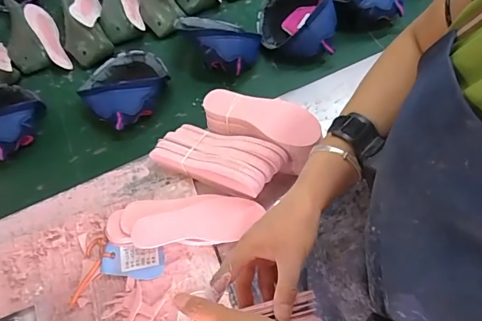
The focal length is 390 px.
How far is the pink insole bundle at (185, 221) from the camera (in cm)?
59.3
